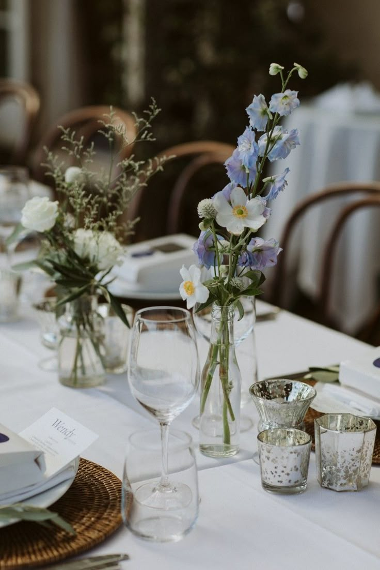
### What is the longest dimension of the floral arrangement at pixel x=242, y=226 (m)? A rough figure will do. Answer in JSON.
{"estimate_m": 0.4}

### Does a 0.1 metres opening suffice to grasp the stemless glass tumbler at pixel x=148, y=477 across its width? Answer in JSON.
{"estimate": true}

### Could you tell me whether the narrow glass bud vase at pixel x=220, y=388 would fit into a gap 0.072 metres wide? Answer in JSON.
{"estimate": true}

